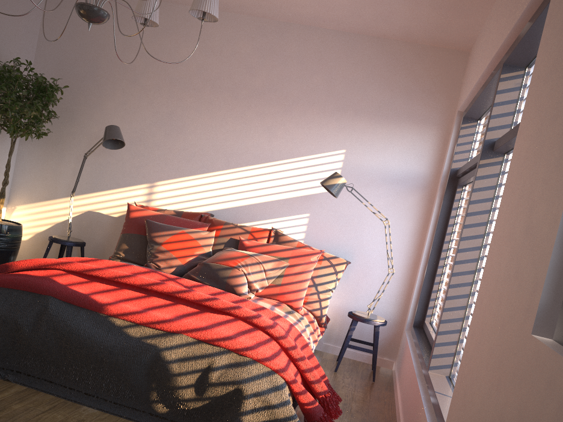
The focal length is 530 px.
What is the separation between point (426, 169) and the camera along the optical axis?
4782mm

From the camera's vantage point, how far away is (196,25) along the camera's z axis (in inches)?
206

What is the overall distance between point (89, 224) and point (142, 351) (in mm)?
2946

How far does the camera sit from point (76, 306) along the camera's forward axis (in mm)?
2945

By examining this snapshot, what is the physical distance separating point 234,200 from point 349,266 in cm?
125

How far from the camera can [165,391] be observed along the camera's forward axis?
271 cm

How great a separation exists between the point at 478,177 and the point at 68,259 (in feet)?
8.81

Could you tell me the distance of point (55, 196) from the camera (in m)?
5.44

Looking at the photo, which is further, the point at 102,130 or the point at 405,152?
the point at 102,130

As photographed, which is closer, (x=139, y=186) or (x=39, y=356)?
(x=39, y=356)

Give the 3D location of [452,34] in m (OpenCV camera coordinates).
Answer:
(1.40, -1.44, 4.46)

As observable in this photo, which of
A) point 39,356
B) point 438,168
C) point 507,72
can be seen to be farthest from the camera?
point 438,168

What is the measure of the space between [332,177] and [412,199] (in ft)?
2.95

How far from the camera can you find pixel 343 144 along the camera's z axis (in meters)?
4.93

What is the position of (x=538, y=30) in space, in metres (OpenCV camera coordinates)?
(1.20, -0.84, 2.53)

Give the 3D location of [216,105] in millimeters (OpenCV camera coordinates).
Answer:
(-621, -1002, 5160)

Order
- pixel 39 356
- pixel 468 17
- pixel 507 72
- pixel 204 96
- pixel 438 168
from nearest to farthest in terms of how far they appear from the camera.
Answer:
1. pixel 39 356
2. pixel 507 72
3. pixel 468 17
4. pixel 438 168
5. pixel 204 96

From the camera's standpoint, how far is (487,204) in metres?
3.04

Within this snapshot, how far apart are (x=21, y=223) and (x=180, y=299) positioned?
314cm

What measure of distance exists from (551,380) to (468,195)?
3.11 meters

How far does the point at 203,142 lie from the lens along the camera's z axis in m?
5.17

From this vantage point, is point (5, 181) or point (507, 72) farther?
point (5, 181)

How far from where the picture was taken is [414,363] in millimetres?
3458
